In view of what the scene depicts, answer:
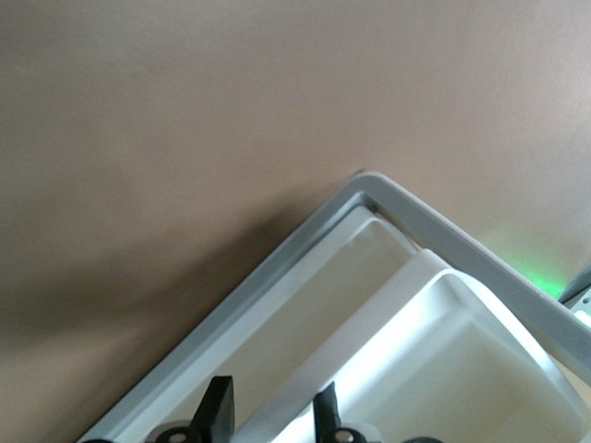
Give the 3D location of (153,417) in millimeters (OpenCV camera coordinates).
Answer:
(-71, 98, 215)

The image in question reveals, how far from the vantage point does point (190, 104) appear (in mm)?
158

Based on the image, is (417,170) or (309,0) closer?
(309,0)

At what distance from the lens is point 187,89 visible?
0.154 meters

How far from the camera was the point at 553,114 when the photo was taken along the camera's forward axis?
0.973 ft

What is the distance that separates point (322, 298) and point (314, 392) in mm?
74

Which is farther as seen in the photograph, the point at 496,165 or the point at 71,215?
the point at 496,165

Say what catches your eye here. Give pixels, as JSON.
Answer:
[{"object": "bottom drawer", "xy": [387, 335]}]

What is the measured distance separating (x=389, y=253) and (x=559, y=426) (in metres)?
0.096

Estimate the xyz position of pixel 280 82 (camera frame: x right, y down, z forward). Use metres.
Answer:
(-0.006, -0.054, 0.172)

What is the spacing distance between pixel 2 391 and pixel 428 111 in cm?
23.9

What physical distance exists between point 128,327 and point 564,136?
0.325m

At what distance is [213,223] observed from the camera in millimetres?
195

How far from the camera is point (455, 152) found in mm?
262

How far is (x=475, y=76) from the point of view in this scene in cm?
23.1

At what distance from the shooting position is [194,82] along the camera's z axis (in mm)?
154

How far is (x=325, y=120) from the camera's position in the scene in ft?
0.639

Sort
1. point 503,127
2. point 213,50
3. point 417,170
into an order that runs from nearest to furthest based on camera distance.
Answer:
point 213,50, point 417,170, point 503,127
